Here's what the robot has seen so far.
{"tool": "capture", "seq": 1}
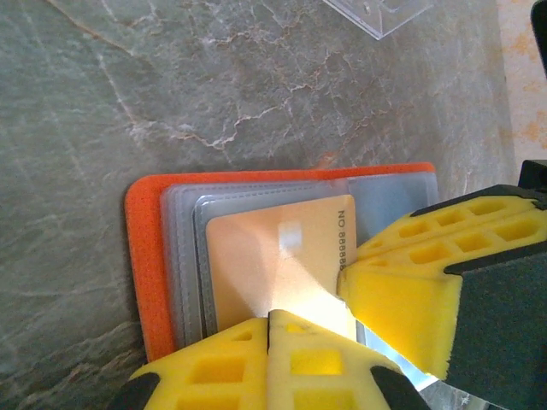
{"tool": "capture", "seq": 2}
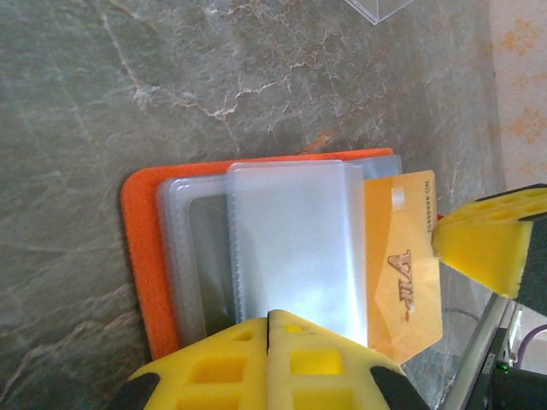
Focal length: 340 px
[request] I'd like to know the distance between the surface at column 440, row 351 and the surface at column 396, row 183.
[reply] ~16.9 cm.
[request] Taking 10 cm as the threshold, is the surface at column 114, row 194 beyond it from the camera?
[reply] No.
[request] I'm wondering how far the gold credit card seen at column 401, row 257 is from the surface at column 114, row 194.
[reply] ~12.1 cm.
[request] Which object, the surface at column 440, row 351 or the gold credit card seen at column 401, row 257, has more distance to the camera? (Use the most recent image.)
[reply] The surface at column 440, row 351.
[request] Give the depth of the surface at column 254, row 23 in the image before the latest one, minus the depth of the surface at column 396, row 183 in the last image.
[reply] -2.6 cm.
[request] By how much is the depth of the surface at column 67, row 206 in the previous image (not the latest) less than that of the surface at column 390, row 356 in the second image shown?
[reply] 7.4 cm.
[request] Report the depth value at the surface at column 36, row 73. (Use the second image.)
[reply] ~6.8 cm.
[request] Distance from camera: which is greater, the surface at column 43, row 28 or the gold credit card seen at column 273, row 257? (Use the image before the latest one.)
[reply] The gold credit card seen at column 273, row 257.
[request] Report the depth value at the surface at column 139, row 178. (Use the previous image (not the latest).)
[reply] ~8.3 cm.
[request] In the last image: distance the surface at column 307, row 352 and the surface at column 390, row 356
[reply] ~9.6 cm.
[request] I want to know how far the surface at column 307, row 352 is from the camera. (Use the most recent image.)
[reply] ~7.0 cm.
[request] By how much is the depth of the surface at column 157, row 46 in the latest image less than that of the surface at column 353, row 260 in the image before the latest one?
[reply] 2.7 cm.
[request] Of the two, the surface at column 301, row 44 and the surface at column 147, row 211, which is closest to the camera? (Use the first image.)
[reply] The surface at column 147, row 211.
